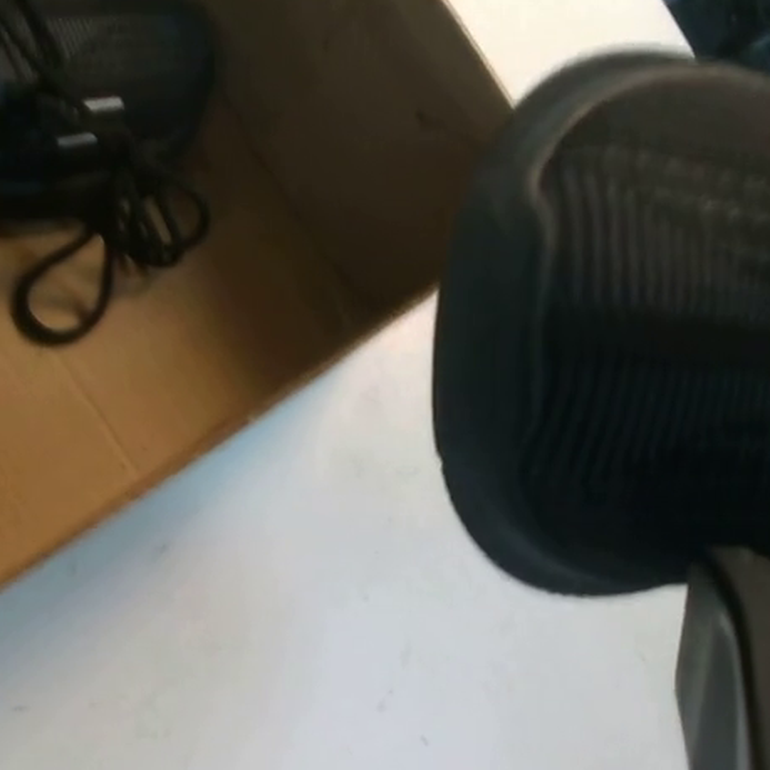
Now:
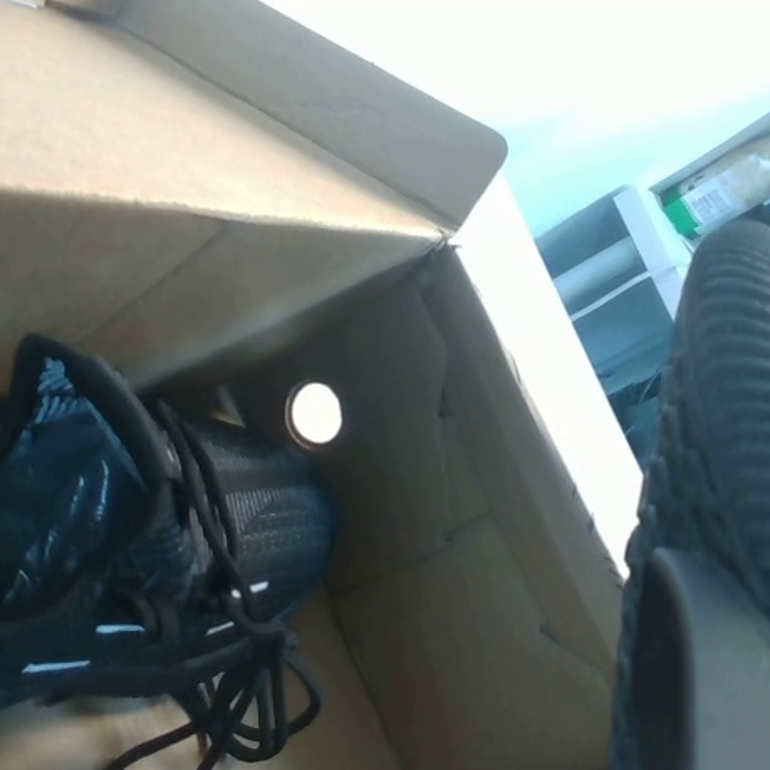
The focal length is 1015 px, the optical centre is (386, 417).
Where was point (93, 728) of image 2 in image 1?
[7, 247]
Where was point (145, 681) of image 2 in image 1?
[28, 198]
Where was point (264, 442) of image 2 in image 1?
out of view
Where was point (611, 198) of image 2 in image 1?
out of view
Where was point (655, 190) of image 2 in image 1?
out of view
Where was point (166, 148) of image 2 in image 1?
out of view
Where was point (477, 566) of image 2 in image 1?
[353, 67]
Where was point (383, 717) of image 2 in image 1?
[316, 235]
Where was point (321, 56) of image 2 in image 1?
out of view
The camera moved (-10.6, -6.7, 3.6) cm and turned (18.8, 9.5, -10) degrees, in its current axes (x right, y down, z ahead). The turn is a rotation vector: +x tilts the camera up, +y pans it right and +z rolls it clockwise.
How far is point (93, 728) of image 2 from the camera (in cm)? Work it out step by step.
Same point in image 1: (7, 247)
Lens distortion: small
Corrected for the turn = (7, 247) rotated by (-18.8, -9.5, 10) degrees = (-185, 498)
Shift in x = -185 - 93 = -278 px
Pixels from centre = -185 - 386 = -571 px
Depth = (focal length * move right - pixels from centre * move ahead) / shift = (1015 * (-10.6) - (-571) * 3.6) / (-278) = (-10759 - (-2055.6)) / (-278) = -8703.4 / (-278) = 31.3 cm
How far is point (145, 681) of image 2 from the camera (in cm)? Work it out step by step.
Same point in image 1: (28, 198)
Lens distortion: small
Corrected for the turn = (28, 198) rotated by (-18.8, -9.5, 10) degrees = (-145, 454)
Shift in x = -145 - 145 = -290 px
Pixels from centre = -145 - 386 = -531 px
Depth = (focal length * move right - pixels from centre * move ahead) / shift = (1015 * (-10.6) - (-531) * 3.6) / (-290) = (-10759 - (-1911.6)) / (-290) = -8847.4 / (-290) = 30.5 cm
